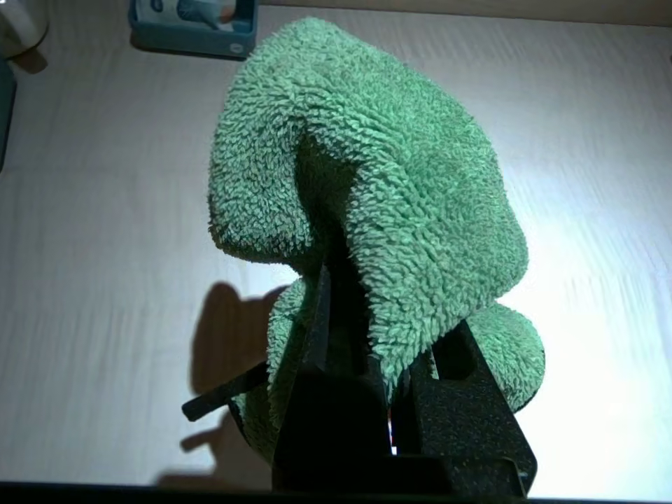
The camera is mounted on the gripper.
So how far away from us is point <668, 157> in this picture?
roughly 505 millimeters
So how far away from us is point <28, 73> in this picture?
roughly 421 millimeters
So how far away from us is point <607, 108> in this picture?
roughly 516 millimeters
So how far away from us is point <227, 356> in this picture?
roughly 353 millimeters
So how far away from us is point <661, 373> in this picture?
roughly 409 millimeters
